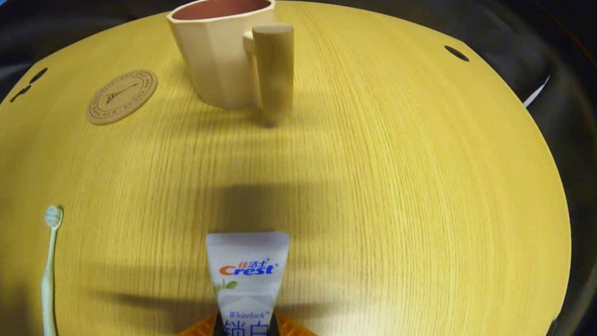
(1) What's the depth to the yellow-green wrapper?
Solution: There isn't a yellow-green wrapper in this view.
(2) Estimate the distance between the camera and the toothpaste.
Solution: 11.5 cm
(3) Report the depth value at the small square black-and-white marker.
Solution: No small square black-and-white marker in view, so I can't say.
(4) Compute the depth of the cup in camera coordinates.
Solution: 14.2 cm
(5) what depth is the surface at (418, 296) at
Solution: 13.9 cm
